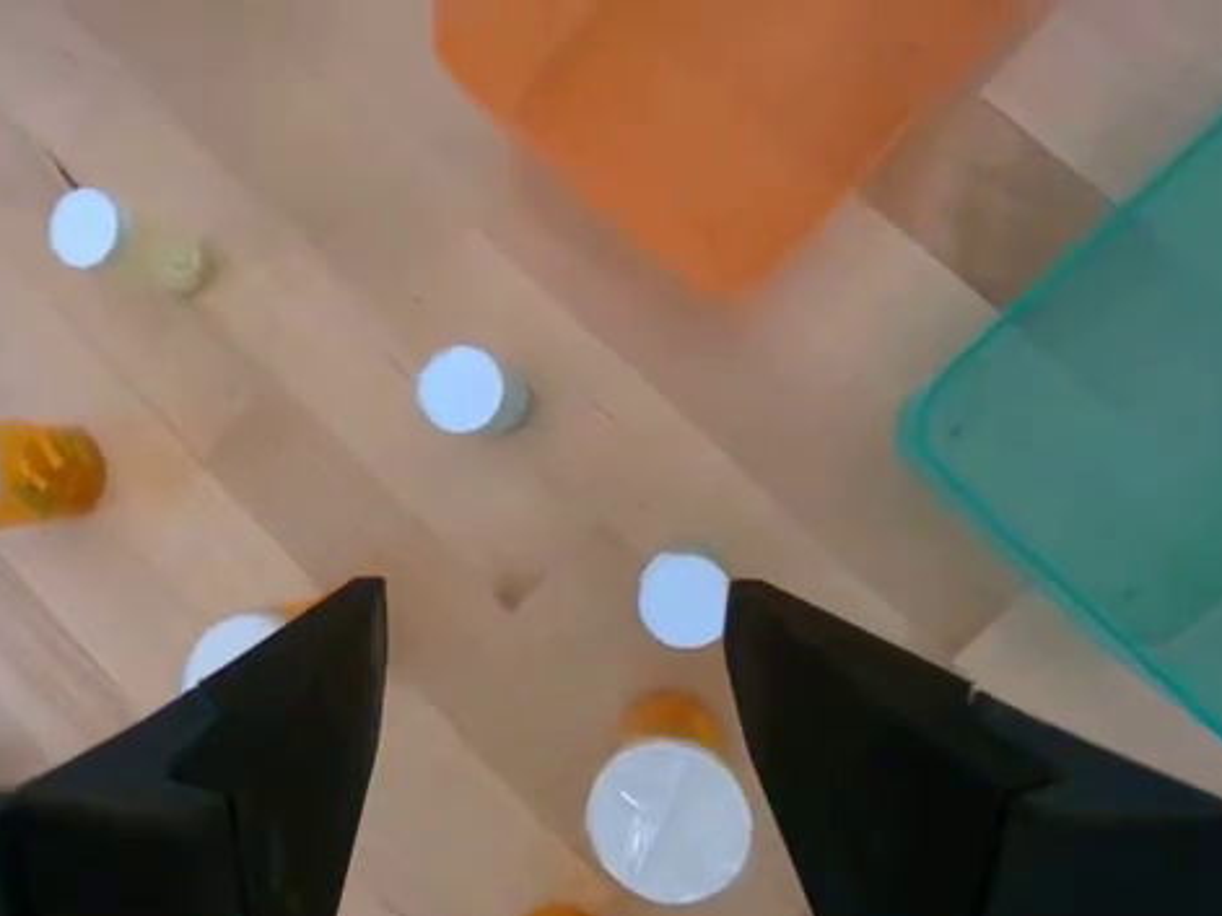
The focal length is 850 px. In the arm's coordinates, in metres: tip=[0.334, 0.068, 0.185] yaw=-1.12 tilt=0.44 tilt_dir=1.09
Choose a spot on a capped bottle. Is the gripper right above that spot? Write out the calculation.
Capped bottle: pixel (683, 600)
Where the gripper would land: (673, 513)
Error right in the image ≈ 0.007 m
Error up in the image ≈ -0.021 m
Image right, in the arm's axes = (cos(yaw), sin(yaw)) = (cos(-1.12), sin(-1.12)) = (0.436, -0.900)
Image up, in the arm's axes = (-sin(yaw), cos(yaw)) = (0.900, 0.436)
Move = error right * image right + error up * image up = 0.007 * (0.436, -0.900) + (-0.021) * (0.900, 0.436) = (-0.016, -0.015) m
Target = tip + move = (0.334, 0.068) + (-0.016, -0.015) = (0.318, 0.053) m
Length of the move = sqrt((-0.016)^2 + (-0.015)^2) = 0.022 m
Lined up (within 0.02 m)? 0.022 >= 0.02, so no
